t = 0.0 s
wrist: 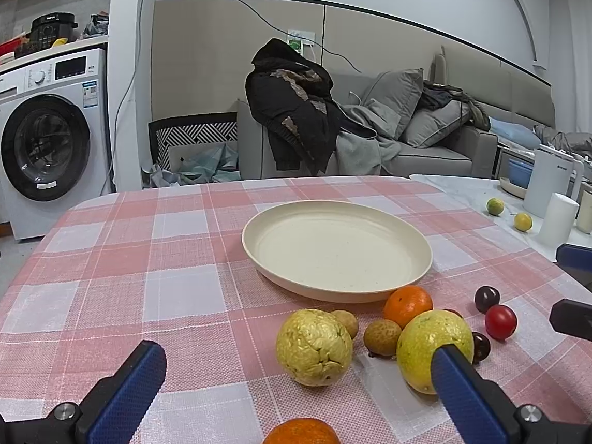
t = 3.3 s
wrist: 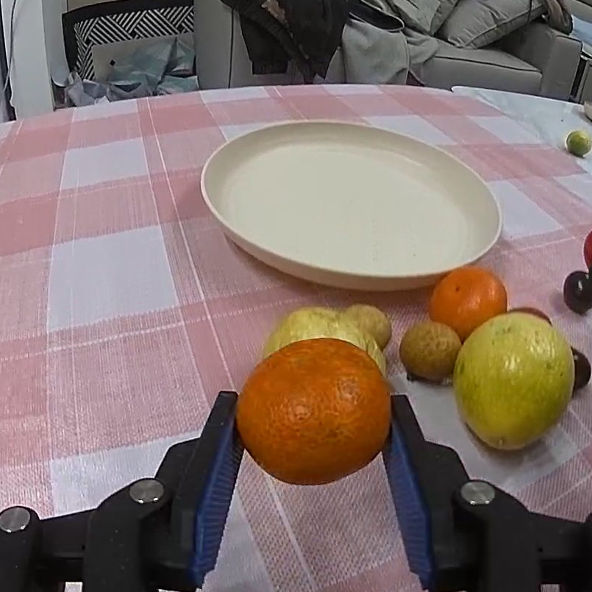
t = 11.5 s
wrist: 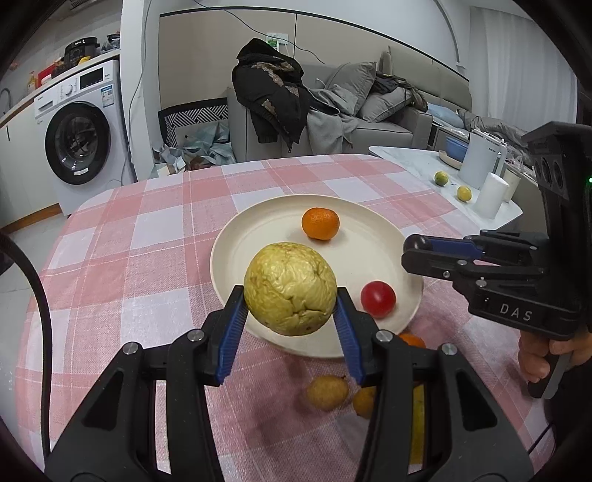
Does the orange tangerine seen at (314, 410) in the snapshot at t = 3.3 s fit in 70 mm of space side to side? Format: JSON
{"value": true}

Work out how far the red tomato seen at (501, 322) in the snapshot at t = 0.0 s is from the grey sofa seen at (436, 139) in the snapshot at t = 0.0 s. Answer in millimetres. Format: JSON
{"value_mm": 1624}

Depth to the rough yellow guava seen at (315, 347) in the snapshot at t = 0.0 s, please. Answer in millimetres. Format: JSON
{"value_mm": 171}

